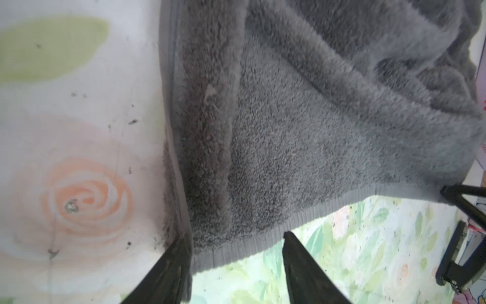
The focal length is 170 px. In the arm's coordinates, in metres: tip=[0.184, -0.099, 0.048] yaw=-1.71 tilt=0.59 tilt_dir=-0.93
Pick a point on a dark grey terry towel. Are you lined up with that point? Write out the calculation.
Dark grey terry towel: pixel (323, 109)
Where the gripper would land: (212, 214)
Error right in the picture ≈ 0.084 m
Error up in the picture ≈ 0.075 m
Picture right, in the arm's axes = (cos(yaw), sin(yaw)) = (cos(-1.71), sin(-1.71)) = (-0.139, -0.990)
Picture up, in the arm's axes = (-sin(yaw), cos(yaw)) = (0.990, -0.139)
Move = error right · picture right + error up · picture up = 0.084 · (-0.139, -0.990) + 0.075 · (0.990, -0.139) = (0.063, -0.094) m
Goal = tip + move = (0.184, -0.099) + (0.063, -0.094) = (0.247, -0.193) m
Length of the move = √(0.063² + (-0.094)²) = 0.113 m
Lined up (within 0.02 m)? 0.113 ≥ 0.02, so no
